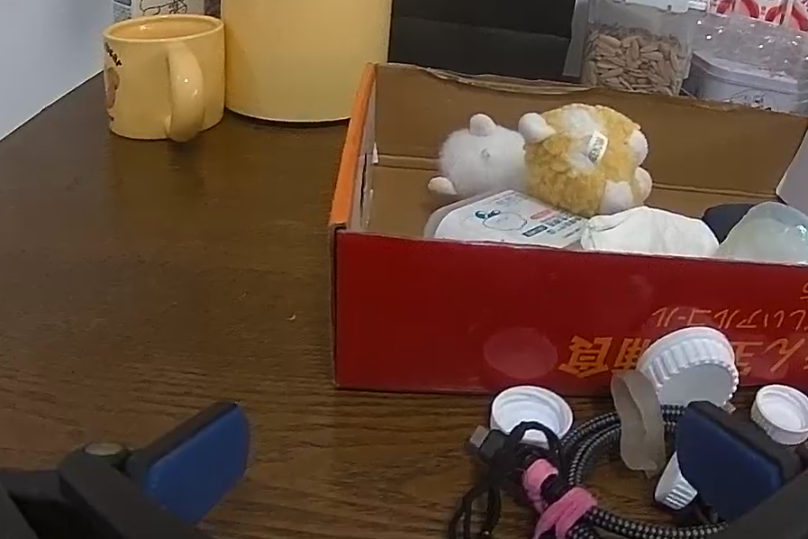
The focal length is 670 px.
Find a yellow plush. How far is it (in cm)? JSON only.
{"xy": [585, 154], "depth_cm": 29.7}
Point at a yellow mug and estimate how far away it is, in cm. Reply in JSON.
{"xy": [160, 64], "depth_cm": 42.3}
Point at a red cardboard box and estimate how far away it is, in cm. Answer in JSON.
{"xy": [425, 313], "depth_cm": 23.9}
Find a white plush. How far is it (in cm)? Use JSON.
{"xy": [480, 158], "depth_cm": 36.9}
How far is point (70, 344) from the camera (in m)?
0.26
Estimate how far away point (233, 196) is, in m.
0.39
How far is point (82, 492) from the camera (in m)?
0.08
